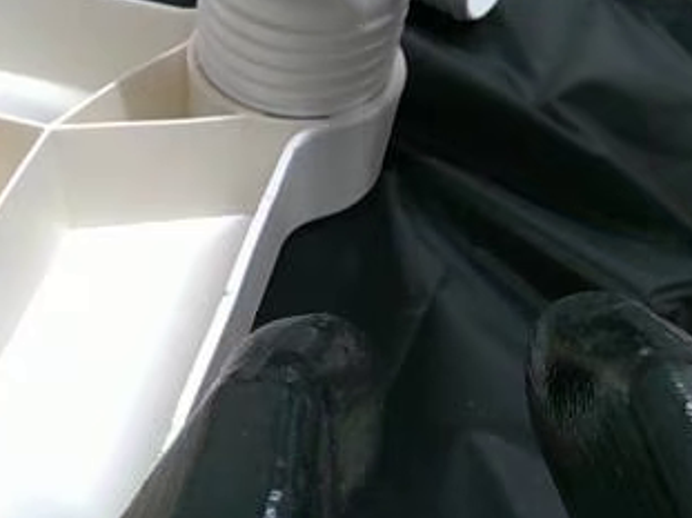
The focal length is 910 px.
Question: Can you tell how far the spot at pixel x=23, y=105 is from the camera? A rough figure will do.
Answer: 24 centimeters

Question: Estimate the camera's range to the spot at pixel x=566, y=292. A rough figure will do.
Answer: 22 centimeters

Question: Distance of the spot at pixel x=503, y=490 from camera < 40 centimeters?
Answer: yes

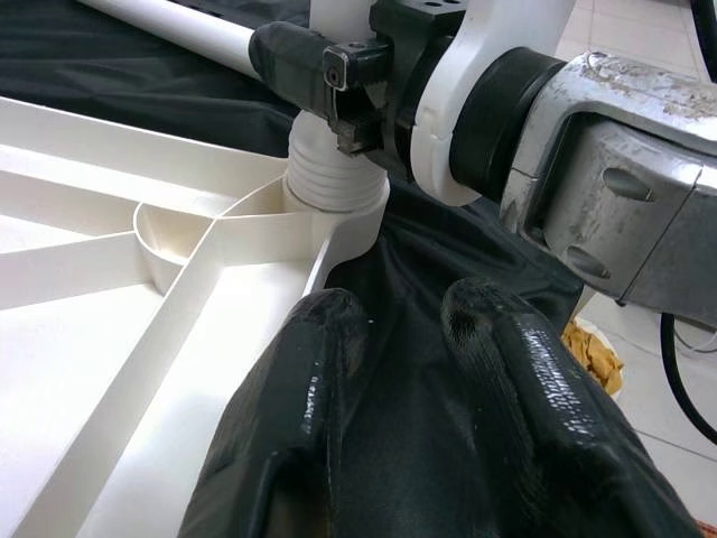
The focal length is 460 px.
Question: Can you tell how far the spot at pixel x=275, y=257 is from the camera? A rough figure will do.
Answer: 21 centimeters

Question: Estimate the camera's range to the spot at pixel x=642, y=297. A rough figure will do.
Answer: 11 centimeters

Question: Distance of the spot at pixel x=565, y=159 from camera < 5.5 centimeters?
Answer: no

